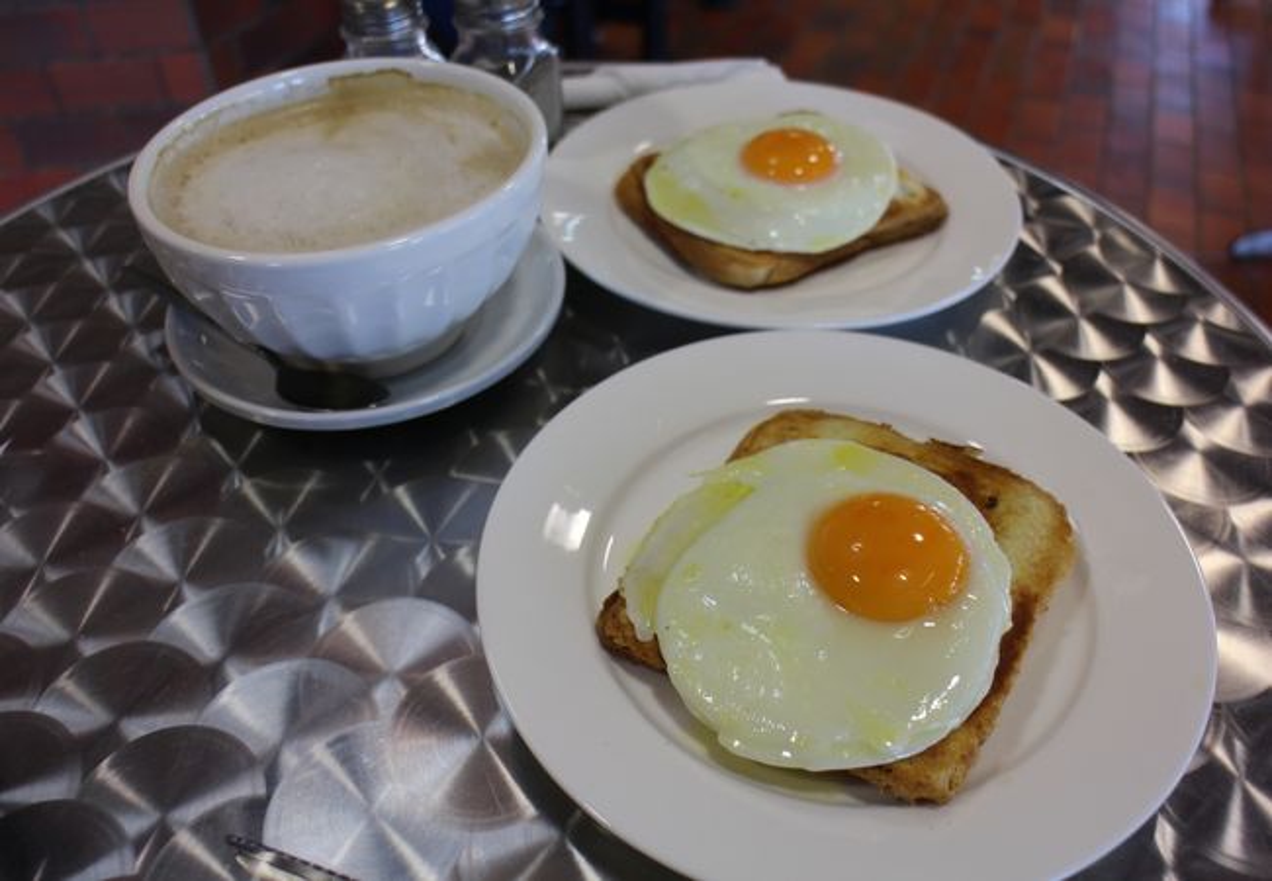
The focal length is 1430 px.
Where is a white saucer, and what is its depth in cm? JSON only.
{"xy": [408, 390], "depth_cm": 52.2}
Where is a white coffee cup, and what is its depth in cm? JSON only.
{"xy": [366, 275], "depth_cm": 46.7}
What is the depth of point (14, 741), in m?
0.438
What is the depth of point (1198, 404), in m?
0.540
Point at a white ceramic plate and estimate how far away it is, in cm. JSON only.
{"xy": [824, 290], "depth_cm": 58.2}
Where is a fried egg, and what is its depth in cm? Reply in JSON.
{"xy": [822, 603], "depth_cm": 43.2}
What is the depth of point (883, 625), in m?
0.429
